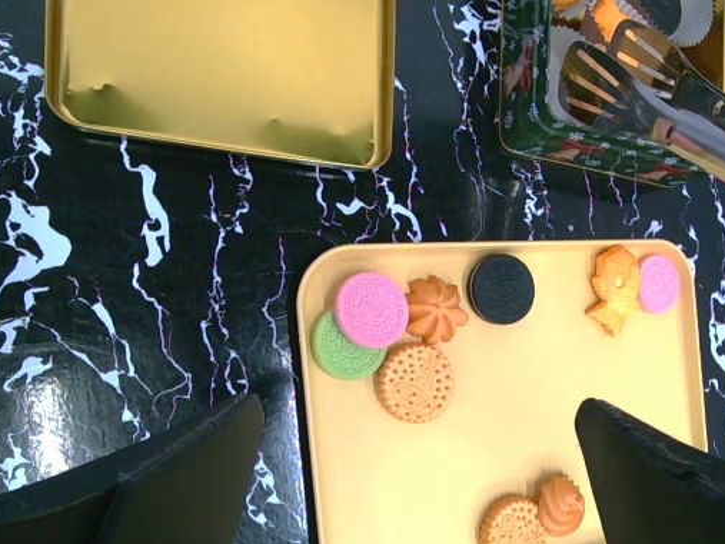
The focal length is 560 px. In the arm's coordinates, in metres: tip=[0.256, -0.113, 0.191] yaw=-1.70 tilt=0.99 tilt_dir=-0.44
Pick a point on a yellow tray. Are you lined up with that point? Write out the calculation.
Yellow tray: at (403, 493)
Where the gripper would land if lowered vertically: (288, 387)
Error right in the picture: about 0.070 m
Error up in the picture: about -0.065 m
Picture right, in the arm's axes = (cos(yaw), sin(yaw)) = (cos(-1.70), sin(-1.70)) = (-0.129, -0.992)
Picture up, in the arm's axes = (-sin(yaw), cos(yaw)) = (0.992, -0.129)
Move = error right * picture right + error up * picture up = 0.070 * (-0.129, -0.992) + (-0.065) * (0.992, -0.129) = (-0.074, -0.061) m
Target = tip + move = (0.256, -0.113) + (-0.074, -0.061) = (0.182, -0.174) m
Length of the move = sqrt((-0.074)^2 + (-0.061)^2) = 0.096 m
Lined up (within 0.02 m)? 0.096 >= 0.02, so no
